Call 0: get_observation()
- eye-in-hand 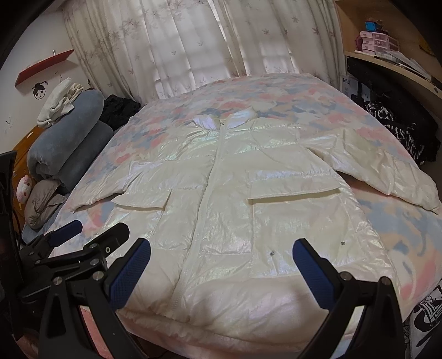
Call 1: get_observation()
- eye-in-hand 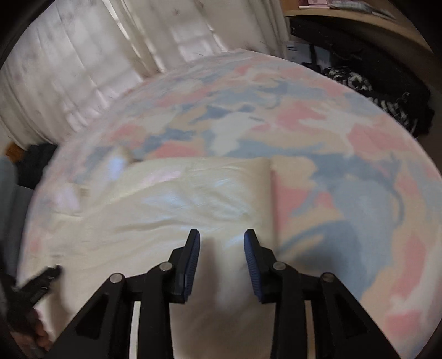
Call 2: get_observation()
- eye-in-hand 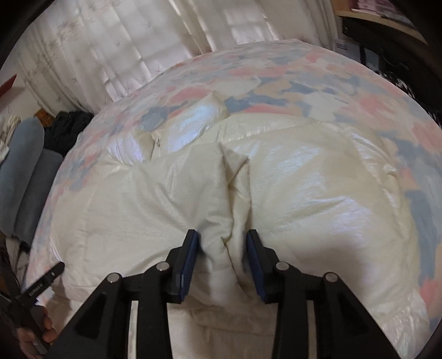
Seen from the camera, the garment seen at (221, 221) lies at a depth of 112 mm.
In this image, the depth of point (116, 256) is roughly 131 mm.
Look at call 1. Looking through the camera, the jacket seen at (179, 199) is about 174 mm away.
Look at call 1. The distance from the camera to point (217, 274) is 127 mm.
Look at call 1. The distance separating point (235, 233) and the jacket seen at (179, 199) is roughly 70 mm.
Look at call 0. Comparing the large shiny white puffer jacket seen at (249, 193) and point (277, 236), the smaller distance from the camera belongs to point (277, 236).
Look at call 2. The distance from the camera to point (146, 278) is 66 mm.
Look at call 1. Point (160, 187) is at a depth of 192 mm.
